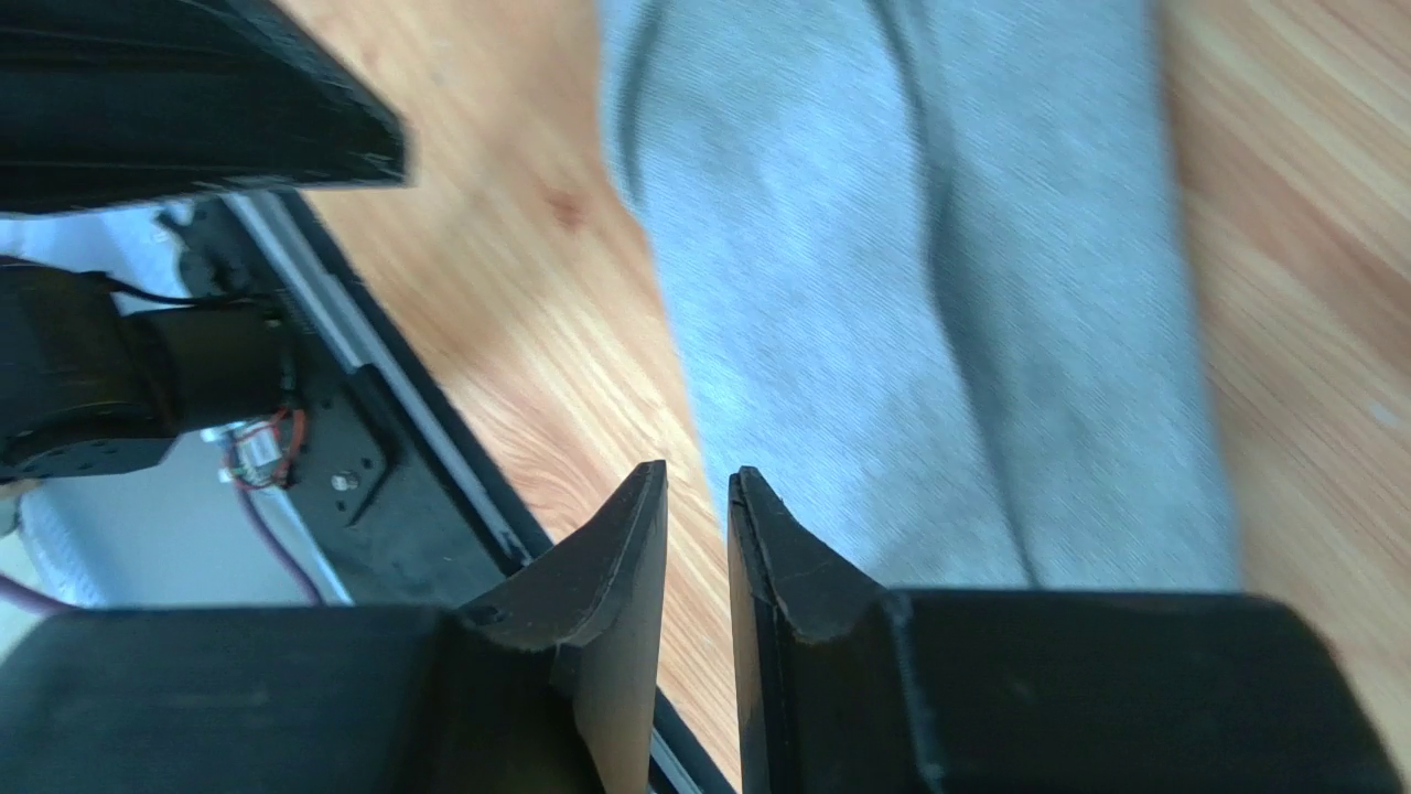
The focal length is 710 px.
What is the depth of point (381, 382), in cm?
36.3
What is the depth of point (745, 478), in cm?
13.3
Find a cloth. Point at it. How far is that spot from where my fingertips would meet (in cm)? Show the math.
Where the fingertips would meet: pixel (693, 477), depth ≈ 14.9 cm
Cloth: pixel (889, 158), depth ≈ 20.4 cm
Ahead = object depth - fingertip depth = 20.4 - 14.9 = 5.5 cm
Right of the fingertips ≈ 5.6 cm
Down from the fingertips ≈ -8.5 cm
Total distance = √(ahead² + right² + down²) = √(5.5² + 5.6² + (-8.5)²) = 11.6 cm
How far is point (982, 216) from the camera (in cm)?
19.8
